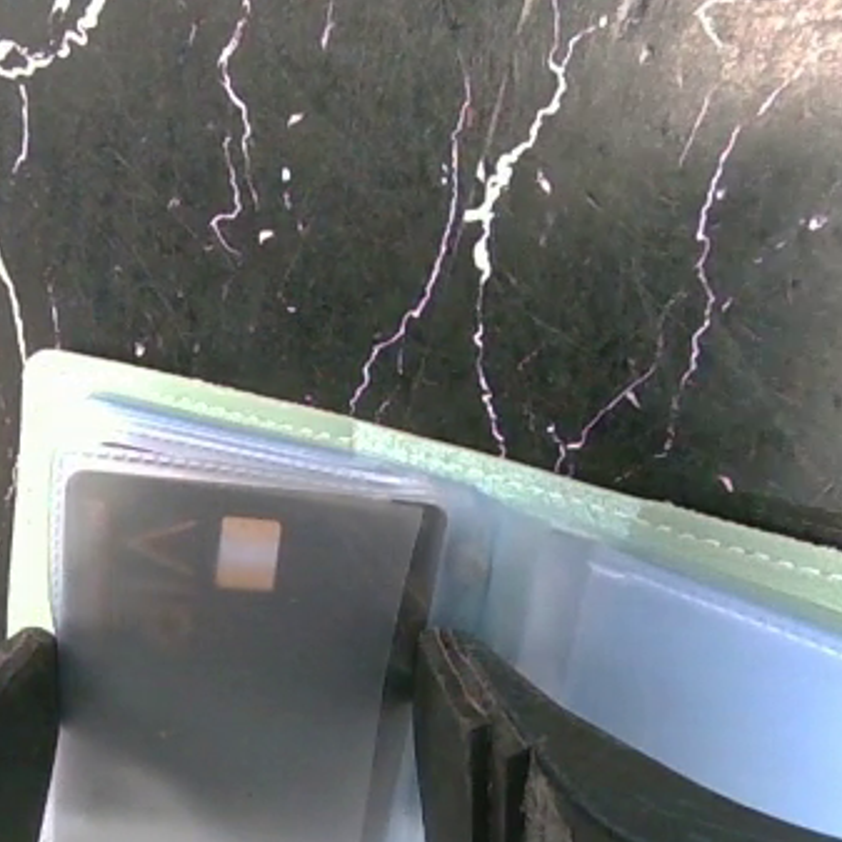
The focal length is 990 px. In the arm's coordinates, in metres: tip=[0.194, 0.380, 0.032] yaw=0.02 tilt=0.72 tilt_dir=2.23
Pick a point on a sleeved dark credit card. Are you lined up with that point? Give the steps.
Sleeved dark credit card: pixel (221, 790)
Where the gripper would land if lowered vertically: (240, 647)
Error right in the picture ≈ 0.000 m
Error up in the picture ≈ -0.022 m
Picture right, in the arm's axes = (cos(yaw), sin(yaw)) = (cos(0.02), sin(0.02)) = (1.000, 0.020)
Picture up, in the arm's axes = (-sin(yaw), cos(yaw)) = (-0.020, 1.000)
Move = error right × picture right + error up × picture up = 0.000 × (1.000, 0.020) + (-0.022) × (-0.020, 1.000) = (0.000, -0.022) m
Target = tip + move = (0.194, 0.380) + (0.000, -0.022) = (0.194, 0.358) m
Distance to move = √(0.000² + (-0.022)²) = 0.022 m
Lined up (within 0.02 m)? 0.022 ≥ 0.02, so no
